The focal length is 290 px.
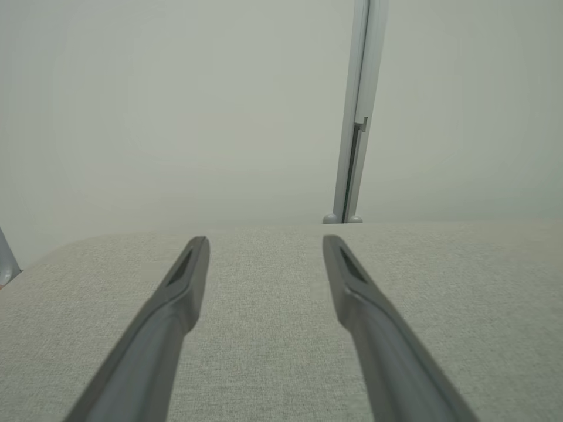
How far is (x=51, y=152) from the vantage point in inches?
27.76

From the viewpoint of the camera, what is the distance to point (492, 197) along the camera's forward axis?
2.687 feet

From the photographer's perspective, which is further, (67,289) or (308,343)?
(67,289)

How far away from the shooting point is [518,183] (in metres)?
0.804

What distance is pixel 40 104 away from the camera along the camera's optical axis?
0.657 metres

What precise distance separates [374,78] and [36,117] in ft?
2.655

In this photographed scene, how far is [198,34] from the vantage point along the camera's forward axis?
628 millimetres

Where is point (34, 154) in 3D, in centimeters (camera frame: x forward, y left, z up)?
(70.4, 62.8, 14.5)

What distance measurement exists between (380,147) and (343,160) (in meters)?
0.096

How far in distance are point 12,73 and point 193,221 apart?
0.535 m

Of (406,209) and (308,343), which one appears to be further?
(406,209)

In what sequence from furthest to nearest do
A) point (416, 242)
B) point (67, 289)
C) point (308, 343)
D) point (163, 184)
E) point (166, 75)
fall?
point (163, 184), point (166, 75), point (416, 242), point (67, 289), point (308, 343)

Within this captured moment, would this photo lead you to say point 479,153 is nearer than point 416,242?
No

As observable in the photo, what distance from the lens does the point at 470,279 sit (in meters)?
0.342

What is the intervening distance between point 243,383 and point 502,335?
0.798ft

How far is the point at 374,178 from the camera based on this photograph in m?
0.780

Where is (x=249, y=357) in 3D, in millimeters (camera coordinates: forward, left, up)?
(243, 27, -127)

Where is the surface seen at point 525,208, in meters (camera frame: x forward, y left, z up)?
(0.839, -0.717, 0.008)

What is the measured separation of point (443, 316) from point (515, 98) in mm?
702

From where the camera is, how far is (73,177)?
2.417 ft

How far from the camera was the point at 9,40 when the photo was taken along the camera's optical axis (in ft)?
1.965

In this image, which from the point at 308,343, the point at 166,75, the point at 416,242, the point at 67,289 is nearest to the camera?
the point at 308,343

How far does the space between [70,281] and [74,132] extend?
1.648ft
